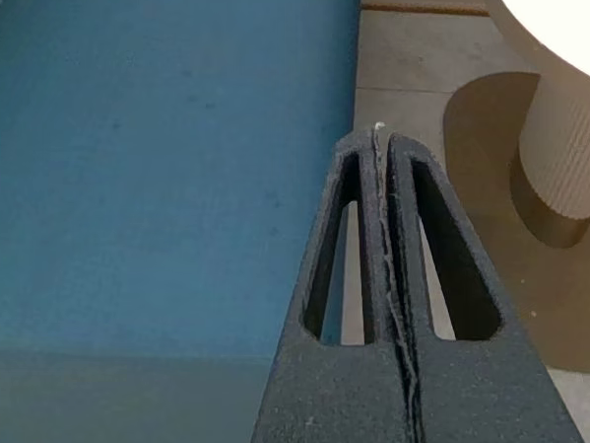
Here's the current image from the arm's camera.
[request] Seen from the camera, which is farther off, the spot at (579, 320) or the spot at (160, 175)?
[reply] The spot at (579, 320)
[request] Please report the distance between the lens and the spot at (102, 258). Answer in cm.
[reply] 64.1 cm
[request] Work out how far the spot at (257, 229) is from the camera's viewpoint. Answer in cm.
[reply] 65.3 cm
